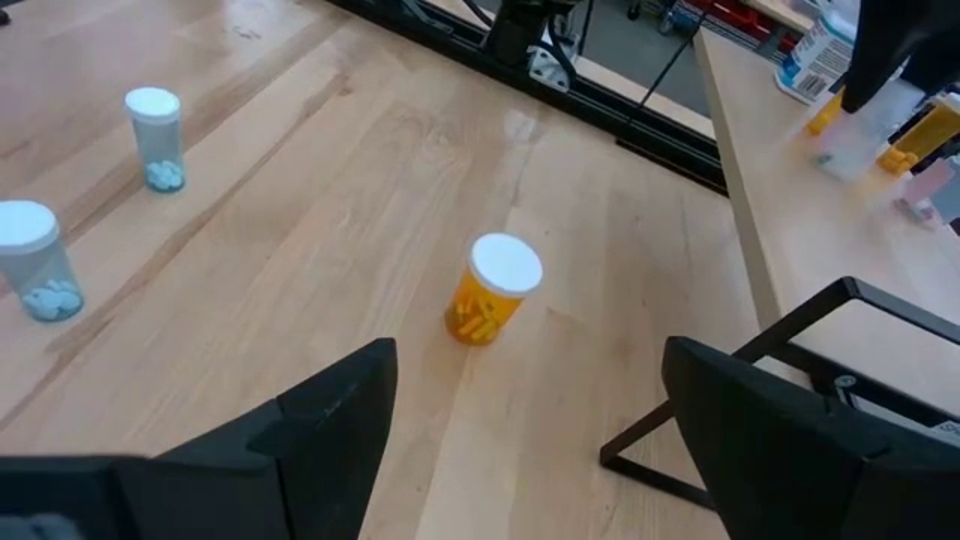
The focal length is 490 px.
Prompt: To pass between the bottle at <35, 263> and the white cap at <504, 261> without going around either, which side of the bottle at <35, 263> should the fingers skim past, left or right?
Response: right

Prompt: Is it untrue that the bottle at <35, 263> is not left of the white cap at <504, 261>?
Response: yes

